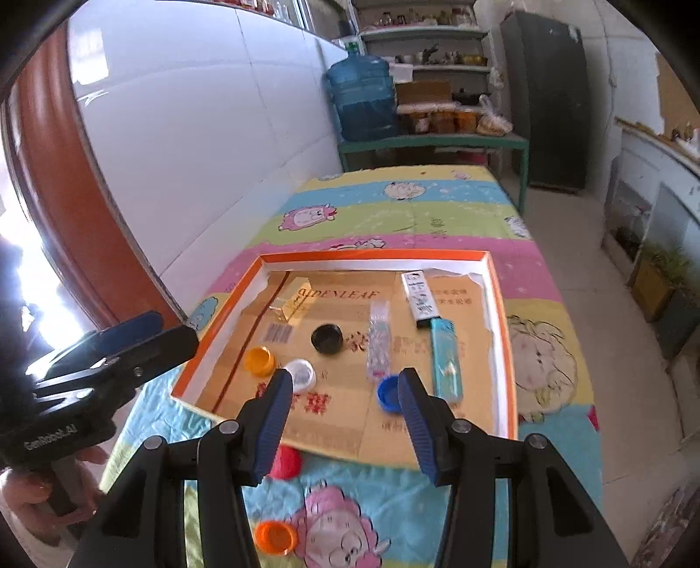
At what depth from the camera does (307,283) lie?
0.341m

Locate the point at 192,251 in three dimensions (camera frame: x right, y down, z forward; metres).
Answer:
(-0.246, -0.086, 0.370)

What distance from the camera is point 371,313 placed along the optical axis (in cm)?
25.3

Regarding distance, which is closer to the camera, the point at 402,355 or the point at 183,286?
the point at 402,355

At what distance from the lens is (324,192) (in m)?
0.596

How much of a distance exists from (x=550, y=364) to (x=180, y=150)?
55.5 cm

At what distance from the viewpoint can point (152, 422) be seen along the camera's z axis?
0.232 metres

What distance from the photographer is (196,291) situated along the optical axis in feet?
1.255

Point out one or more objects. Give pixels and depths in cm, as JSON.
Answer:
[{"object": "round blue plastic cap", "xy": [388, 395], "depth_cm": 20.5}, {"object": "shallow orange-rimmed cardboard tray", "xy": [498, 306], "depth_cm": 22.2}]

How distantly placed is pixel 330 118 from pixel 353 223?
0.784 metres

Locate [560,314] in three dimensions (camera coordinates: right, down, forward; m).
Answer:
(0.234, 0.010, 0.227)

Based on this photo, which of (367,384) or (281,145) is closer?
(367,384)

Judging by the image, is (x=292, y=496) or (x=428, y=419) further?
(x=292, y=496)

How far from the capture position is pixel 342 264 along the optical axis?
0.338 meters

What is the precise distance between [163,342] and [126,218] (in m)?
0.274

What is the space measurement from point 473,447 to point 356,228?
15.78 inches

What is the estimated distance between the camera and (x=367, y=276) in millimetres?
327

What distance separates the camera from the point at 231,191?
446 mm
